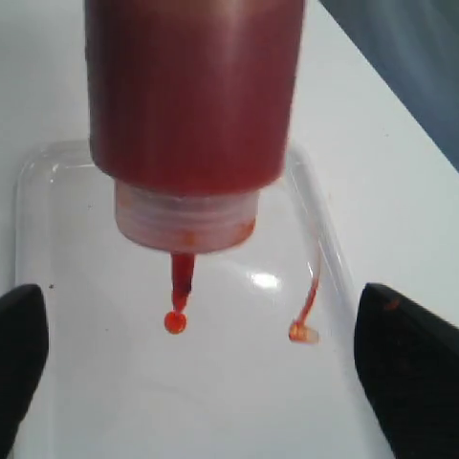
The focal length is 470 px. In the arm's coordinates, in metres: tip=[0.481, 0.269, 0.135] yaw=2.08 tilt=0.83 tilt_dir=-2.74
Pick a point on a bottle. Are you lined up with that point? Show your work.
Bottle: pixel (194, 86)
Going straight down, the gripper lands at: (155, 398)
Offset right in the image ≈ -0.006 m (measured in the arm's xy plane; from this camera angle, the point appears right of the landing spot)
Offset up in the image ≈ 0.056 m
Image right, in the arm's axes = (cos(yaw), sin(yaw)) = (cos(2.08), sin(2.08)) = (-0.487, 0.873)
Image up, in the arm's axes = (-sin(yaw), cos(yaw)) = (-0.873, -0.487)
Move = offset right × image right + offset up × image up = -0.006 × (-0.487, 0.873) + 0.056 × (-0.873, -0.487) = (-0.046, -0.033) m
Target = tip + move = (0.481, 0.269) + (-0.046, -0.033) = (0.435, 0.236) m
Distance to move = √((-0.046)² + (-0.033)²) = 0.057 m
Lined up (within 0.02 m)? 0.057 ≥ 0.02, so no
